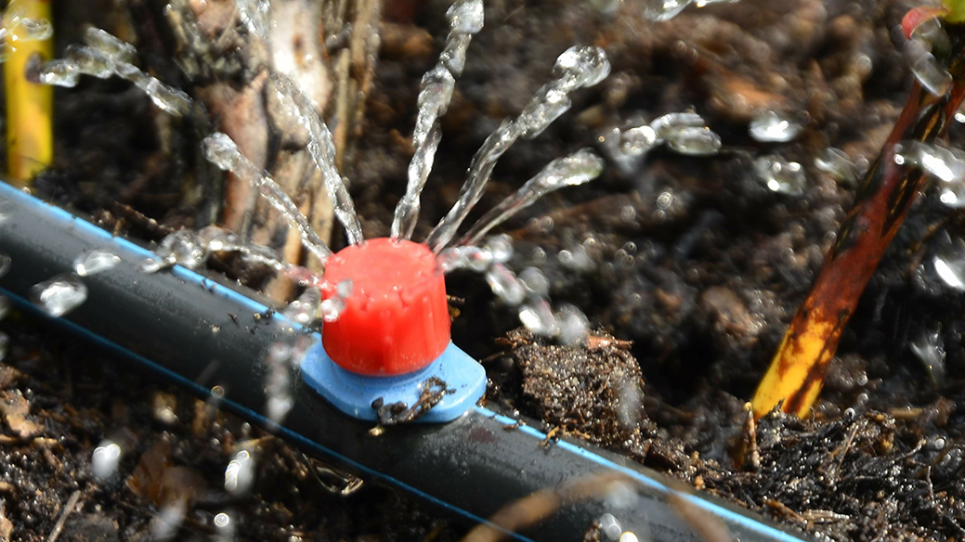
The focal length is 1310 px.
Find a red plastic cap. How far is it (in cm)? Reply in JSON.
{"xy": [385, 308], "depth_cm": 16.5}
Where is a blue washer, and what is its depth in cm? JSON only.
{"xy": [397, 386], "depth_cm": 17.4}
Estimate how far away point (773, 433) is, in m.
0.190
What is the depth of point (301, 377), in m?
0.179
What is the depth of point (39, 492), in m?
0.187
